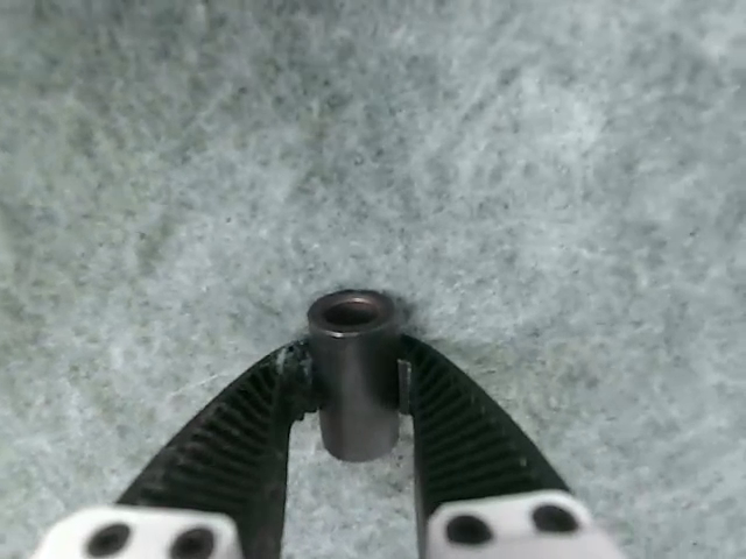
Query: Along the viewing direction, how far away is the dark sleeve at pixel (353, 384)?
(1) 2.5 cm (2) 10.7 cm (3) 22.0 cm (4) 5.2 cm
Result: (2) 10.7 cm
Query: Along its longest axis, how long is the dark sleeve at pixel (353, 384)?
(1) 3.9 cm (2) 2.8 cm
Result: (1) 3.9 cm
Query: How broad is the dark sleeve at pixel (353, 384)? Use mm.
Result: 17 mm
